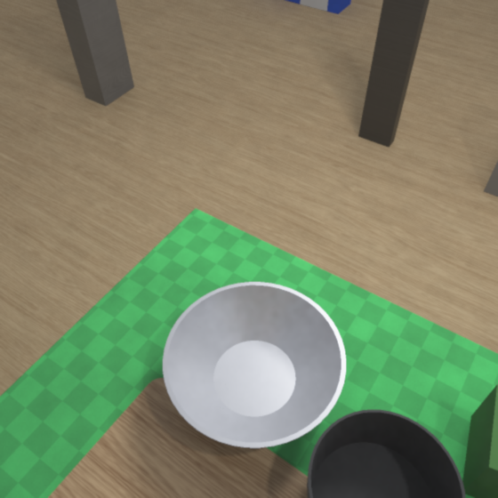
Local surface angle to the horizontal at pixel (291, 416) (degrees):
47
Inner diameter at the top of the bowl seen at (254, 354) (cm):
14.0
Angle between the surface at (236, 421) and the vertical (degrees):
44
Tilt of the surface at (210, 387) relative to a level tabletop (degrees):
44
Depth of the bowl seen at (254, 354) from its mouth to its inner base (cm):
3.8
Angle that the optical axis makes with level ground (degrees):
49
